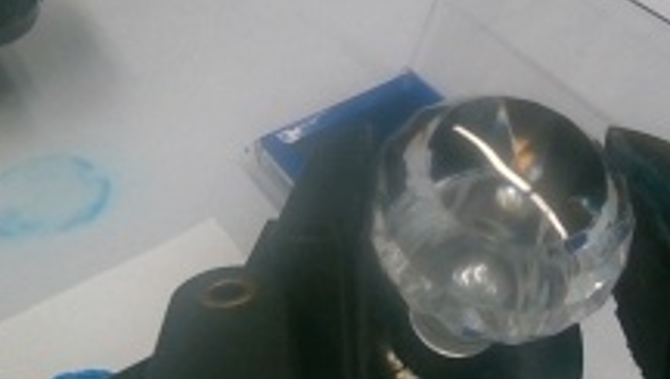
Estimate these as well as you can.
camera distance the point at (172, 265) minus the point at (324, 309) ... 7.7 inches
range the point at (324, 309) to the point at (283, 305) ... 0.3 inches
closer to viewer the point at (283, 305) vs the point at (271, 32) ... The point at (283, 305)
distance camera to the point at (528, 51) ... 10.9 inches
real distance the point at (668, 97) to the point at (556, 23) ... 2.2 inches
